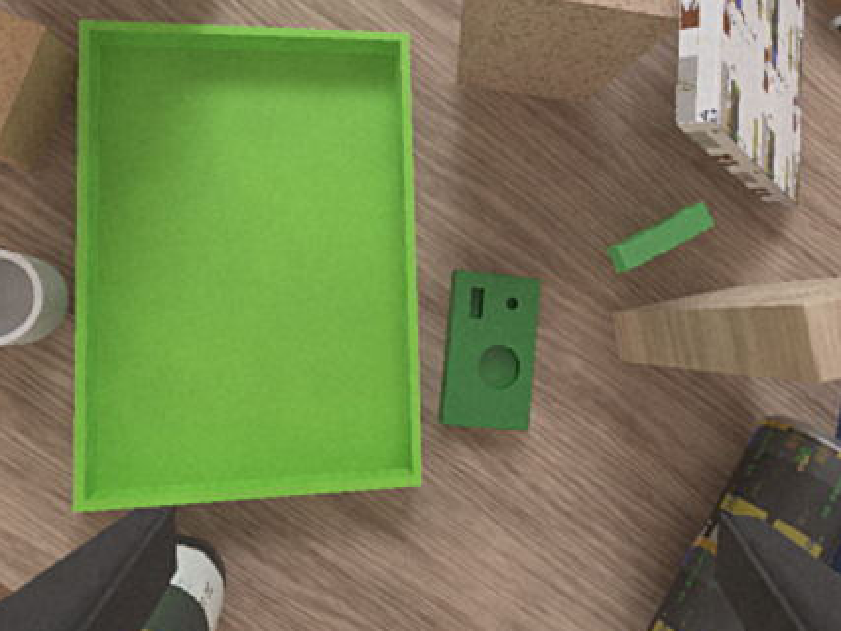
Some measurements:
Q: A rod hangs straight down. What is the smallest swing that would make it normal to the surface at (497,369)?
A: 0 degrees.
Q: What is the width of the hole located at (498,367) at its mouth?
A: 21 mm.
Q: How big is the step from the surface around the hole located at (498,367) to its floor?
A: 7 mm.
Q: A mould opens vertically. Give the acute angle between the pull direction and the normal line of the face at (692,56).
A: 45 degrees.
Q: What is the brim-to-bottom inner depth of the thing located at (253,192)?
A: 19 mm.
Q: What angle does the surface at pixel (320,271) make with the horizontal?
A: 0 degrees.
